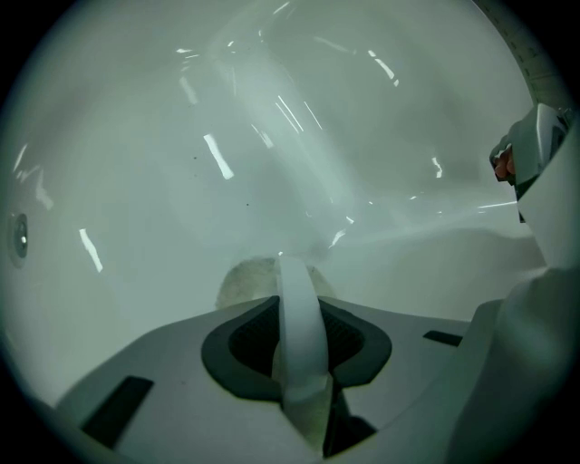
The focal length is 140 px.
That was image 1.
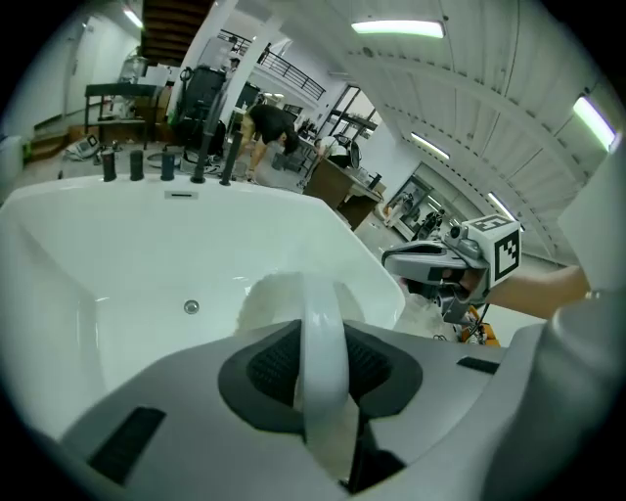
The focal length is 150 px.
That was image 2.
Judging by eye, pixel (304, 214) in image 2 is 29.7 inches from the camera.
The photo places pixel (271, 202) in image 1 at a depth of 7.4 inches.
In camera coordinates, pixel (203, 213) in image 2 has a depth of 17.0 inches.
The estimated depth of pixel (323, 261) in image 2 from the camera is 31.3 inches.
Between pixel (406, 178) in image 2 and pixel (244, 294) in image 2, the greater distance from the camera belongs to pixel (406, 178) in image 2.
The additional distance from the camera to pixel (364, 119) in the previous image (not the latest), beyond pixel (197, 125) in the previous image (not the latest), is 1.4 inches.
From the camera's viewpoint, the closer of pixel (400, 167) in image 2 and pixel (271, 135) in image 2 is pixel (271, 135) in image 2.
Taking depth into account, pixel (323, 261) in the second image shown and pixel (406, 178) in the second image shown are 221.4 inches apart.
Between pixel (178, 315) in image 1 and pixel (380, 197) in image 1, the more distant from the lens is pixel (380, 197) in image 1.
